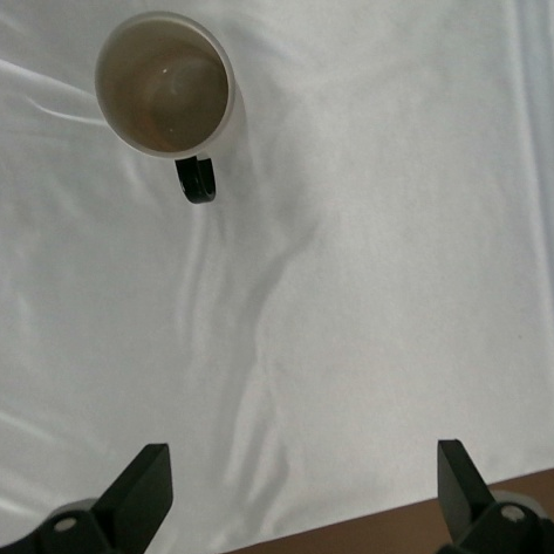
Input: What is the forward (approach-axis) distance from the jaw tips to the mug at column 166, row 86 in cm? Answer in a sentence.
Output: The gripper's remaining advance to be level with the mug at column 166, row 86 is 23.7 cm.
Input: Which way should I jog the tool to line it up with the mug at column 166, row 86, left or right? Answer in a sentence.
Output: From the hand's current position, the mug at column 166, row 86 is to the left.
Input: Where is the mug at column 166, row 86 vertically relative to where my hand is pointing, in the wrist camera image in cm? Answer in a sentence.
Output: In the tool frame, the up-or-down offset from the tool line to the mug at column 166, row 86 is 19.8 cm up.
